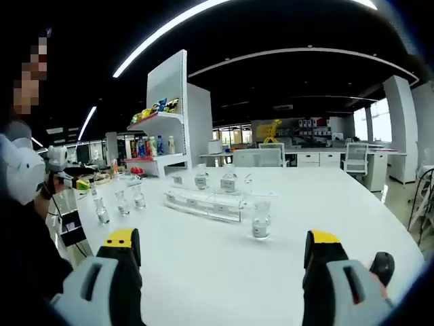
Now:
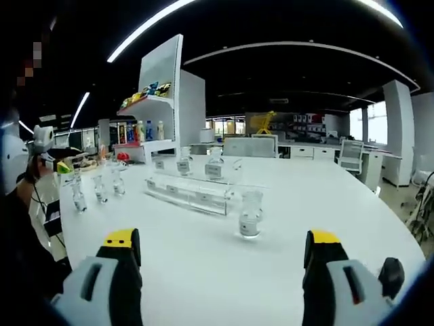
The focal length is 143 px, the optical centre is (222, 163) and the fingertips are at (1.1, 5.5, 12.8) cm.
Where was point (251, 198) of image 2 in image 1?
[262, 207]
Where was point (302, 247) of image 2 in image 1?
[303, 247]
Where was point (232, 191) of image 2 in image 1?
[245, 201]
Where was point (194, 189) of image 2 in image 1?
[212, 201]
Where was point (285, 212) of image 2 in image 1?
[291, 216]
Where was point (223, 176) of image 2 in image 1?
[236, 189]
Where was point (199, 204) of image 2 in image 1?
[217, 213]
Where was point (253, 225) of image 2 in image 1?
[263, 229]
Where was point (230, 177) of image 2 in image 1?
[243, 189]
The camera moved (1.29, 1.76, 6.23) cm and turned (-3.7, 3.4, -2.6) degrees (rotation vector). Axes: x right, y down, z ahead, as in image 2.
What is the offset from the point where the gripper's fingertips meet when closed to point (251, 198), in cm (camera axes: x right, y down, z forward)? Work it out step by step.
In image 1: (262, 207)
Lens distortion: small
Without the rotation = (262, 207) rotated by (3.7, -3.4, 2.6) degrees = (251, 198)
Parallax in x = 251 − 251 = 0 px, too small to triangulate
Depth by eye ≈ 23.6 cm
Right of the camera ≈ 5.0 cm
Down from the camera ≈ 6.0 cm
Offset = (right, down, depth) − fingertips = (5.0, 6.0, 23.6) − (1.1, 5.5, 12.8) = (3.9, 0.5, 10.8) cm
If I closed now, would that point be between the fingertips? no
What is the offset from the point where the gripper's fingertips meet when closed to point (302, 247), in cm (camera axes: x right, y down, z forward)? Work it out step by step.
In image 1: (303, 247)
Lens distortion: too large to triangulate
Depth by eye ≈ 20.2 cm
Right of the camera ≈ 14.7 cm
Down from the camera ≈ 15.6 cm
Offset = (right, down, depth) − fingertips = (14.7, 15.6, 20.2) − (1.1, 5.5, 12.8) = (13.6, 10.1, 7.4) cm
If I closed now, would that point be between the fingertips? no
